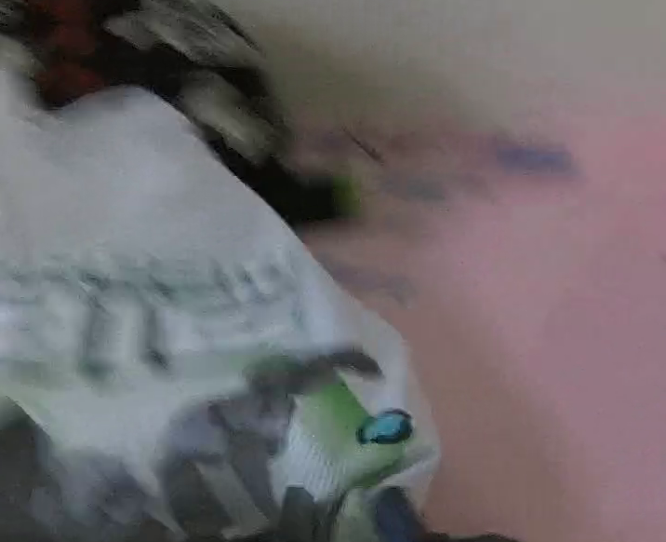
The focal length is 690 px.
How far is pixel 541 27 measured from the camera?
37.5cm

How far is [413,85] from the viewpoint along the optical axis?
1.416 feet

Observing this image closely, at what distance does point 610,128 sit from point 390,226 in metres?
0.145

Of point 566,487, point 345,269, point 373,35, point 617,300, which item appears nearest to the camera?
point 566,487

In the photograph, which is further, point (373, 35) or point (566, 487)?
point (373, 35)

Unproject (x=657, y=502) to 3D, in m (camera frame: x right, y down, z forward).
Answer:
(0.102, 0.070, 0.193)

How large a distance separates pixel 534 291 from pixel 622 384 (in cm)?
7.5

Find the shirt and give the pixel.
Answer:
(155, 423)

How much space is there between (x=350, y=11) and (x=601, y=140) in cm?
17.5

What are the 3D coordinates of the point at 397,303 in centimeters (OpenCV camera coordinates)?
(2.9, 1.4, 31.7)

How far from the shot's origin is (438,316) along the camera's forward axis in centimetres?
30.3

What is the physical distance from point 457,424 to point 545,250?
136 mm

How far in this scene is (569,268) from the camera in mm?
324

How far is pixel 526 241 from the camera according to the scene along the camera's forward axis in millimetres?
352

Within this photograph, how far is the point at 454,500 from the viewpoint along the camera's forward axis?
210 mm

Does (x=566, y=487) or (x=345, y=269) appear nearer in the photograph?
(x=566, y=487)

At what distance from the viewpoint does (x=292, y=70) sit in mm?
466

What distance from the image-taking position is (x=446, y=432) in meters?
0.237
